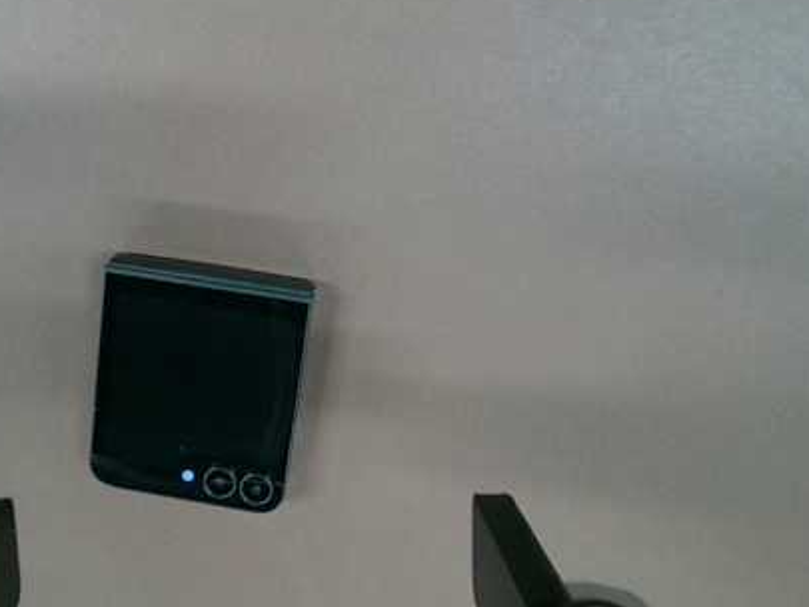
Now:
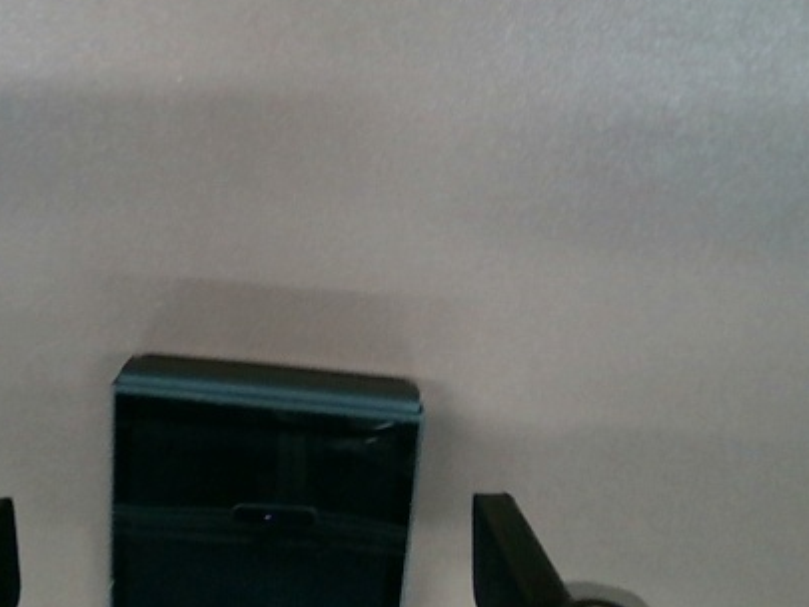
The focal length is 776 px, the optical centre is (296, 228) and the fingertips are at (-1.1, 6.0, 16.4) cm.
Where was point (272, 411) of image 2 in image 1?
[214, 290]
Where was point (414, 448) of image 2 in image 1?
[305, 322]
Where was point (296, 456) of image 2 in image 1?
[228, 324]
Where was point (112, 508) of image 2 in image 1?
[98, 354]
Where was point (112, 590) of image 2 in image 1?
[94, 415]
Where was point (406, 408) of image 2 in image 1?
[303, 294]
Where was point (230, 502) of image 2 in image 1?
[183, 355]
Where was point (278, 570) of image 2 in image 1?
[211, 404]
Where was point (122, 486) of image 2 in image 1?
[107, 339]
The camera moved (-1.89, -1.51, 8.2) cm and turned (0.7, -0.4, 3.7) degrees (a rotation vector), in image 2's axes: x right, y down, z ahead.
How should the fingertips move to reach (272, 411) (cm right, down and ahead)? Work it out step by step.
Same point in image 1: (214, 290)
Lens distortion: small
Corrected for the turn = (214, 290) rotated by (-0.7, 0.4, -3.7) degrees = (224, 304)
Parallax in y = 304 − 411 = -107 px
Pixels from centre = 304 − 228 = 76 px
Depth = (focal length × move down − pixels from centre × move ahead) / parallax = (776 × (-1.51) − 76 × 8.2) / (-107) = (-1171.76 − 623.2) / (-107) = -1794.96 / (-107) = 16.8 cm
Right of the camera = (x − centre x) × depth / focal length = (272 − 296) × 16.8 / 776 = -0.5 cm
Down from the camera = (y − centre y) × depth / focal length = (411 − 228) × 16.8 / 776 = 4.0 cm
From the fingertips = (right, down, depth) − fingertips = (-0.5, 4.0, 16.8) − (-1.1, 6.0, 16.4) = (0.6, -2.0, 0.4) cm
Between the fingers? no
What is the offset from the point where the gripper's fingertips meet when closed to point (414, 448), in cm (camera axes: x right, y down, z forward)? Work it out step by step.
Same point in image 1: (305, 322)
Lens distortion: small
Corrected for the turn = (305, 322) rotated by (-0.7, 0.4, -3.7) degrees = (317, 331)
Parallax in y = 331 − 448 = -117 px
Pixels from centre = 331 − 228 = 103 px
Depth = (focal length × move down − pixels from centre × move ahead) / parallax = (776 × (-1.51) − 103 × 8.2) / (-117) = (-1171.76 − 844.6) / (-117) = -2016.36 / (-117) = 17.2 cm
Right of the camera = (x − centre x) × depth / focal length = (414 − 296) × 17.2 / 776 = 2.6 cm
Down from the camera = (y − centre y) × depth / focal length = (448 − 228) × 17.2 / 776 = 4.9 cm
From the fingertips = (right, down, depth) − fingertips = (2.6, 4.9, 17.2) − (-1.1, 6.0, 16.4) = (3.7, -1.1, 0.8) cm
Between the fingers? maybe
